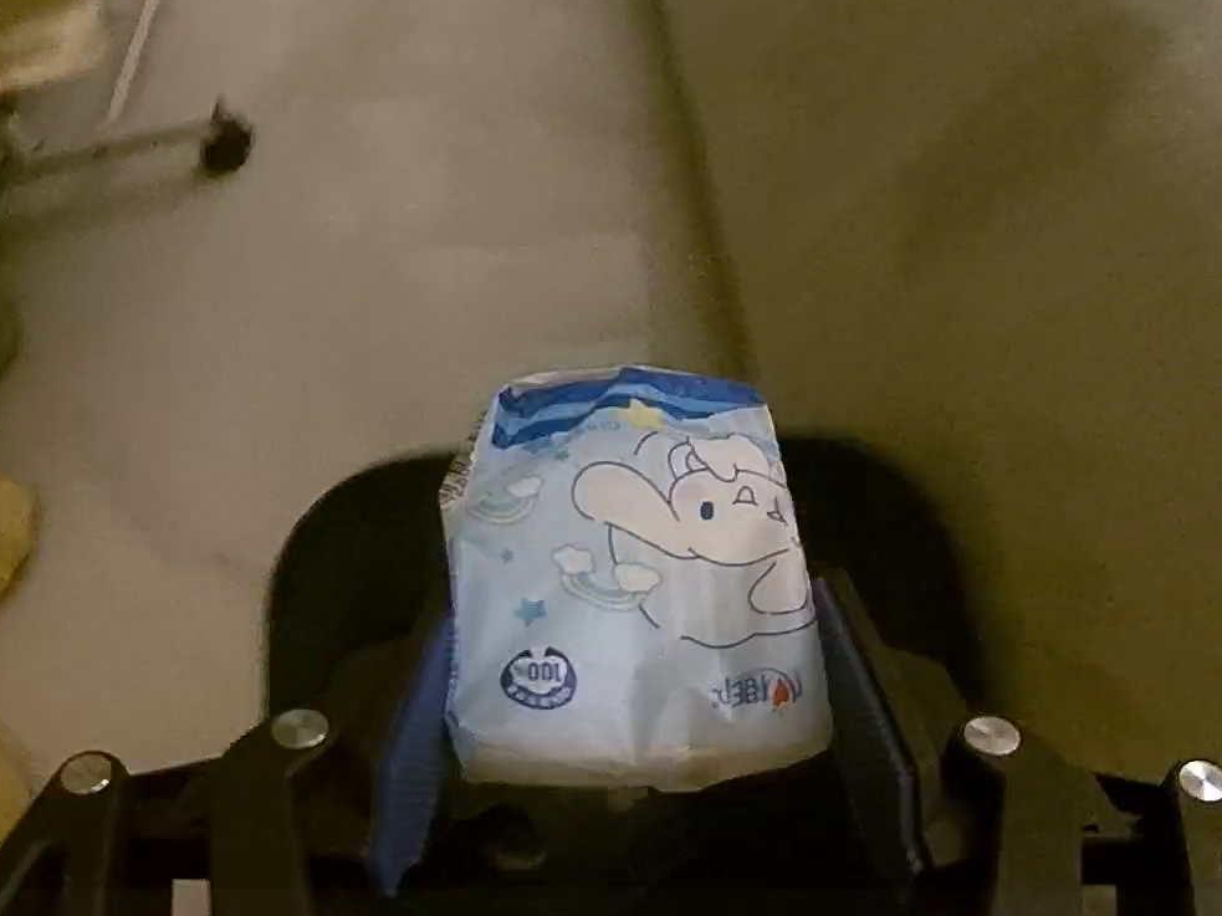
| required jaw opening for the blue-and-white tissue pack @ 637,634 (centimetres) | 5.5 |
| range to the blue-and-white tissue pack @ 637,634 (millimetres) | 106 |
